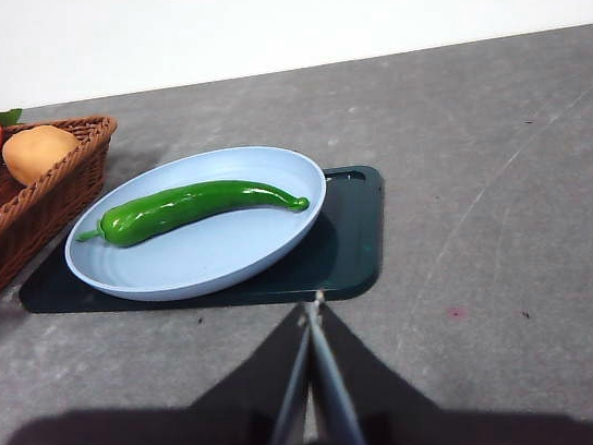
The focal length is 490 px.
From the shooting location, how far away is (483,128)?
1.490 feet

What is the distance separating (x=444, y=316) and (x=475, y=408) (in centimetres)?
6.0

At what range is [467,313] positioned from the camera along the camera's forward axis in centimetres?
27.8

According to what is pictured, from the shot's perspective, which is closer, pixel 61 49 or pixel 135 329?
pixel 135 329

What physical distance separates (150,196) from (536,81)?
41.2 centimetres

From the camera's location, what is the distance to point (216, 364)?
287 millimetres

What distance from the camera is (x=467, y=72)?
581 mm

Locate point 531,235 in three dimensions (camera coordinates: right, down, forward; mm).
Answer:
(154, 8, 320)

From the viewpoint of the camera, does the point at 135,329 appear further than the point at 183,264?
No

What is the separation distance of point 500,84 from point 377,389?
525mm

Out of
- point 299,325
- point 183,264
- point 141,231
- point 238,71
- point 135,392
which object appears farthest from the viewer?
point 238,71

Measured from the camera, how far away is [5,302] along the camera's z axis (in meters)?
0.38

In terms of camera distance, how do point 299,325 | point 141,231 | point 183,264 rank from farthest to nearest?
point 141,231
point 183,264
point 299,325

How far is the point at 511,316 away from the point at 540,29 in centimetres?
53.2

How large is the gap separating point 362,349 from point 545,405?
16.9 cm

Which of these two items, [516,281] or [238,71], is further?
[238,71]

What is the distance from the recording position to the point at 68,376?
304 millimetres

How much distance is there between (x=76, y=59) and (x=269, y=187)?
1.792 feet

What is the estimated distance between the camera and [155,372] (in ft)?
0.96

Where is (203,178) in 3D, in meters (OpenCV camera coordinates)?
(-0.084, -0.040, 0.445)

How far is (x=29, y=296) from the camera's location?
0.37 m

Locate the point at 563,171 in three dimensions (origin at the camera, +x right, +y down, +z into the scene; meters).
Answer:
(0.203, -0.039, 0.370)

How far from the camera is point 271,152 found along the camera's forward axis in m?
0.43
